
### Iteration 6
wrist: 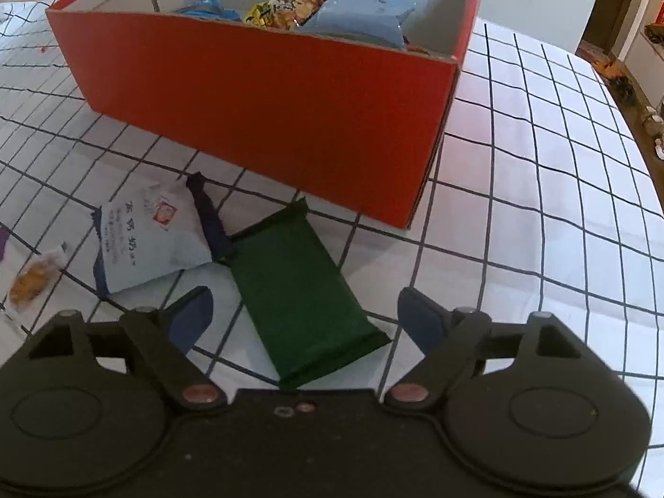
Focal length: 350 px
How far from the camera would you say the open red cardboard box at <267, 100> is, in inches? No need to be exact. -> ~6 in.

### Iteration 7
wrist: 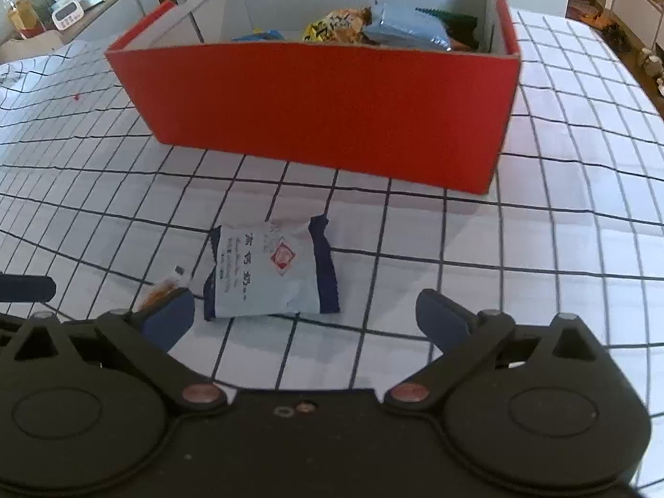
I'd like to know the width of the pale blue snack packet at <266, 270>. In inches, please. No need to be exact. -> ~3 in.
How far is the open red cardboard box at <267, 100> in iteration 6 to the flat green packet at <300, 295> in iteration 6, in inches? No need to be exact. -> ~4 in.
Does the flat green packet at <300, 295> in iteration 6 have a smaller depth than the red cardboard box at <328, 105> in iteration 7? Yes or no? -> Yes.
